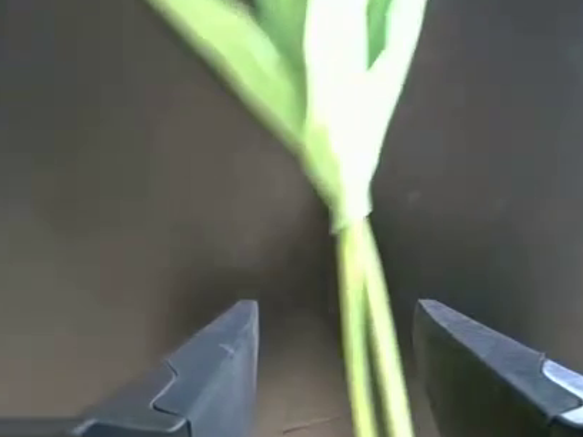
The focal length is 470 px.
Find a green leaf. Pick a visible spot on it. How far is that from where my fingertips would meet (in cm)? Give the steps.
Where the fingertips would meet: pixel (348, 324), depth ≈ 10.9 cm
Green leaf: pixel (209, 16), depth ≈ 13.0 cm
Ahead = object depth − fingertip depth = 13.0 − 10.9 = 2.1 cm
Right of the fingertips ≈ -3.7 cm
Down from the fingertips ≈ -8.3 cm
Straight-line distance = √(ahead² + right² + down²) = √(2.1² + (-3.7)² + (-8.3)²) = 9.3 cm
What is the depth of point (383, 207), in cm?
13.2
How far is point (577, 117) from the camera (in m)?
0.129
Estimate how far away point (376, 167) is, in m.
0.132
